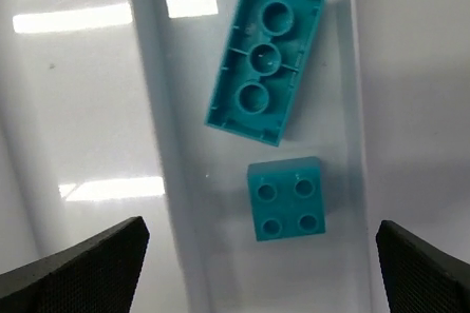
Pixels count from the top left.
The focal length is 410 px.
Bucketing x into two bins where bin 0 is the right half, which does the part of the tray located at column 158, row 133 fall in, column 0 or column 1?
Column 1.
Once the picture is rotated 180 degrees, which would have the smaller top-origin y pixel value, the long teal brick located at column 262, row 54 or the square teal brick located at column 286, row 198?
The square teal brick.
